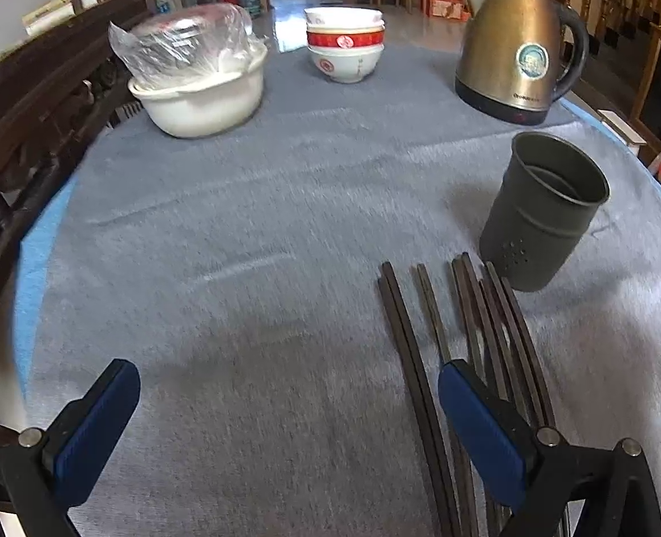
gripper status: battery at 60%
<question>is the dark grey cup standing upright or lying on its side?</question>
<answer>it's standing upright.</answer>
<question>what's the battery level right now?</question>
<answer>the battery is at 60%.</answer>
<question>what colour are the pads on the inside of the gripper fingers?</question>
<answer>dark blue</answer>
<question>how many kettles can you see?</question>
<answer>there's one kettle.</answer>
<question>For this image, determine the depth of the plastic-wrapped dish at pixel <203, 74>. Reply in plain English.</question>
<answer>Depth: 12.7 inches.</answer>
